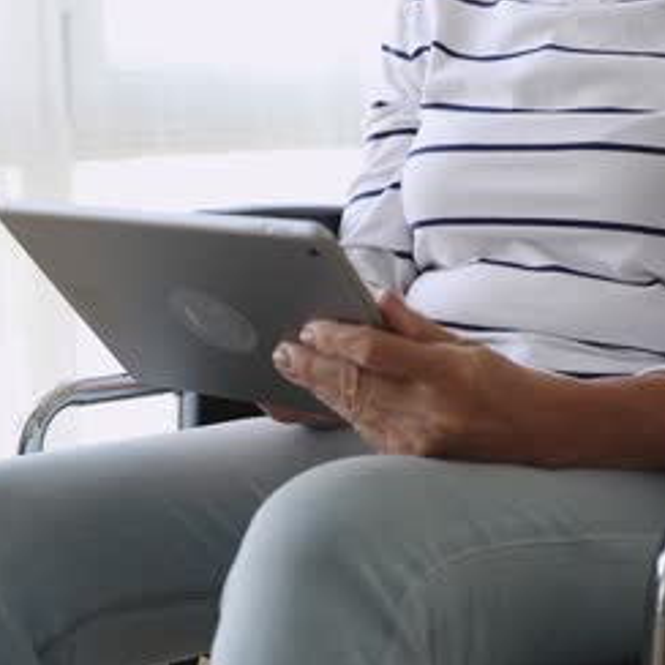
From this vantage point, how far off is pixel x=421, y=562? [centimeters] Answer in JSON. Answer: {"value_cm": 119}
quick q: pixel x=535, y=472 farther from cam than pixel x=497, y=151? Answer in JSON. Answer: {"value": false}
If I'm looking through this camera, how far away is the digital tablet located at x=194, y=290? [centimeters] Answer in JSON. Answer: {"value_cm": 131}
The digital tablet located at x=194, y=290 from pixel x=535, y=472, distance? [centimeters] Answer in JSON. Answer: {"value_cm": 22}
